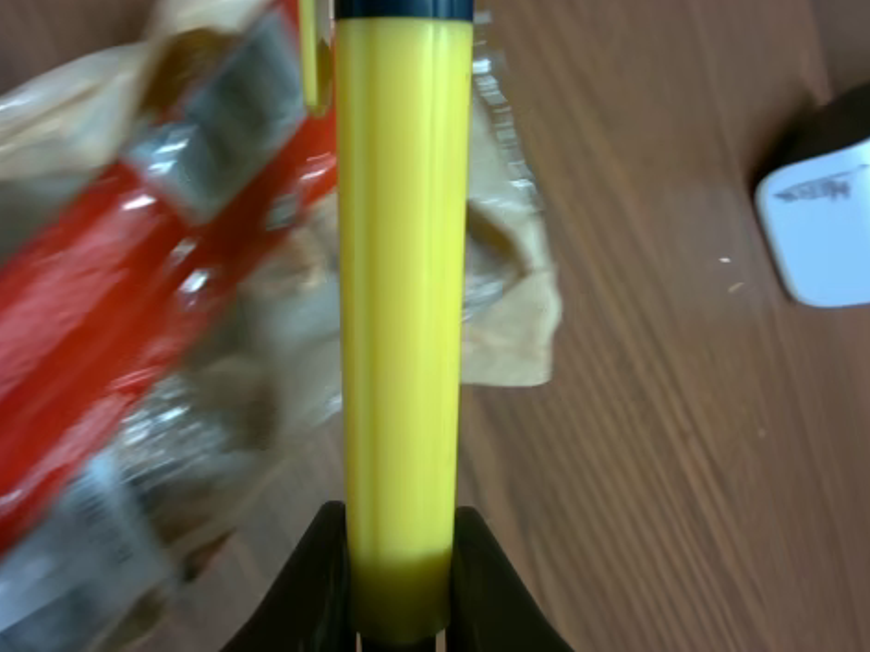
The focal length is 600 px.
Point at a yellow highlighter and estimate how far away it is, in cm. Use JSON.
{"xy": [403, 24], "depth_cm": 5.7}
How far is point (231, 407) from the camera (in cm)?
11.7
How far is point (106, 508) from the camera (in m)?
0.10
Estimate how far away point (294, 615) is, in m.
0.06
